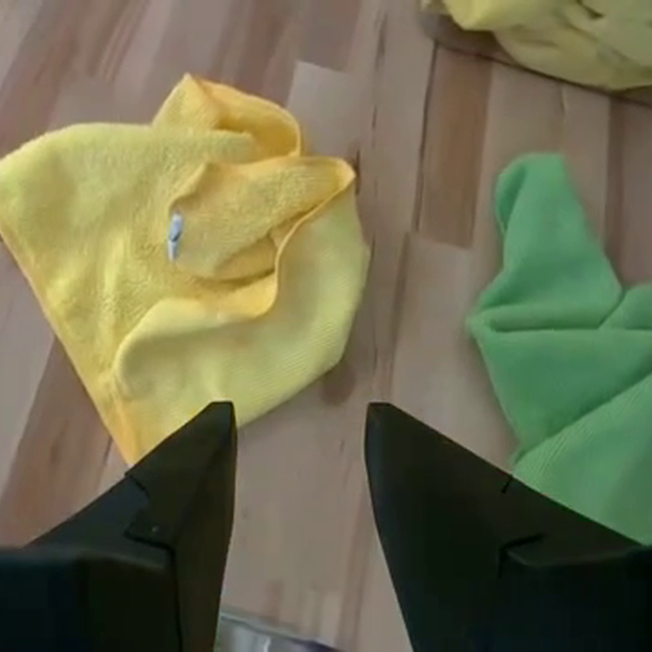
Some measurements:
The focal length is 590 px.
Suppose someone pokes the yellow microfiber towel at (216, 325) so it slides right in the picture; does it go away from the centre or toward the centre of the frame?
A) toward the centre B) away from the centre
A)
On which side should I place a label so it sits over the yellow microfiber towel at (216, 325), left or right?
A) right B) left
B)
